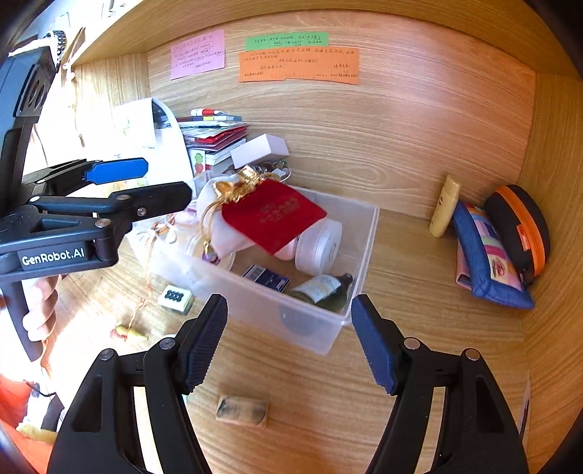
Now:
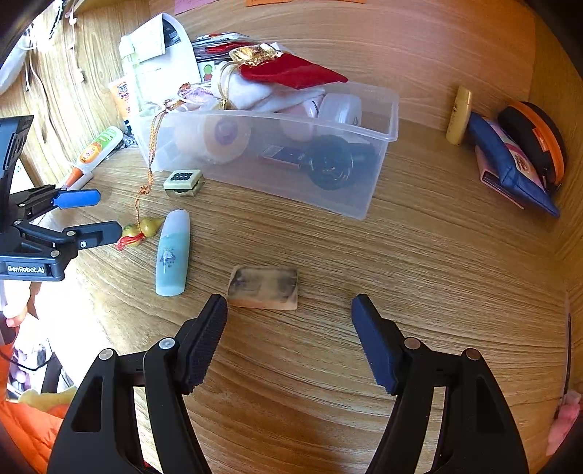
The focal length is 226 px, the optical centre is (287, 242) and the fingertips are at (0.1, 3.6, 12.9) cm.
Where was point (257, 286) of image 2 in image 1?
[236, 414]
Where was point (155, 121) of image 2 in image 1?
[147, 245]
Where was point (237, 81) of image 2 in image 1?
[218, 224]
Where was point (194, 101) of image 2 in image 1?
[181, 221]
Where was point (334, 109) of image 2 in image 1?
[314, 237]
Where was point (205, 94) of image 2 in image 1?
[193, 212]
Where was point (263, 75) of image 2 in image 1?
[244, 219]
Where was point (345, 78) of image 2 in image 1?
[326, 213]
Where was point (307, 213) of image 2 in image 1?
[280, 347]
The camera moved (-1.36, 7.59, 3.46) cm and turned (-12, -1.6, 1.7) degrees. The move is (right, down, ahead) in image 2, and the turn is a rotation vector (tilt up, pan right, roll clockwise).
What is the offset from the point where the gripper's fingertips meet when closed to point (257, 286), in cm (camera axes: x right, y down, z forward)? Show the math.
Same point in image 1: (236, 414)
Lens distortion: too large to triangulate
Depth ≈ 12.2 cm
Right of the camera = (x - centre x) * depth / focal length = (257 - 287) * 12.2 / 226 = -1.6 cm
Down from the camera = (y - centre y) * depth / focal length = (286 - 242) * 12.2 / 226 = 2.4 cm
Offset = (right, down, depth) - fingertips = (-1.6, 2.4, 12.2) - (0.1, 3.6, 12.9) = (-1.7, -1.2, -0.7) cm
Would closing now pinch that exact spot? maybe
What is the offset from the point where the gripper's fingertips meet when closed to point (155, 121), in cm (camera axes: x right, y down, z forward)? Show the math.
Same point in image 1: (147, 245)
Lens distortion: too large to triangulate
Depth ≈ 16.0 cm
Right of the camera ≈ -12.3 cm
Down from the camera ≈ -11.2 cm
Offset = (right, down, depth) - fingertips = (-12.3, -11.2, 16.0) - (0.1, 3.6, 12.9) = (-12.4, -14.8, 3.1) cm
Would closing now pinch that exact spot? no
